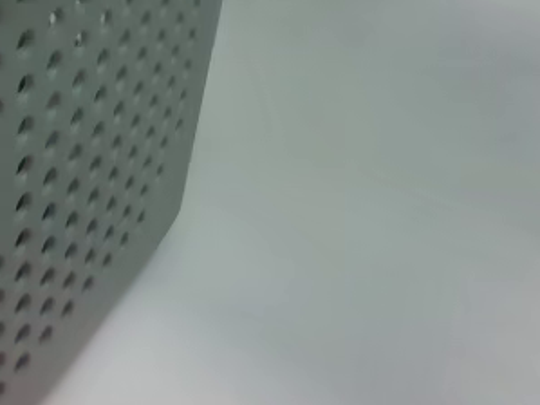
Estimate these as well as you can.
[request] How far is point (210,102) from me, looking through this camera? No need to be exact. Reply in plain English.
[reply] Its depth is about 422 mm.
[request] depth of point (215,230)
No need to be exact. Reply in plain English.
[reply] 367 mm from the camera.
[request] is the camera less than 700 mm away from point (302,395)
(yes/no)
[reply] Yes
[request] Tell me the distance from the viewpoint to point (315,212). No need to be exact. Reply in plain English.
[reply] About 383 mm from the camera.
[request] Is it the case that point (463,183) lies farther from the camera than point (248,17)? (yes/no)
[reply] No
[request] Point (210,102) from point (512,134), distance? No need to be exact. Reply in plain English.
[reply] Estimated: 120 mm.
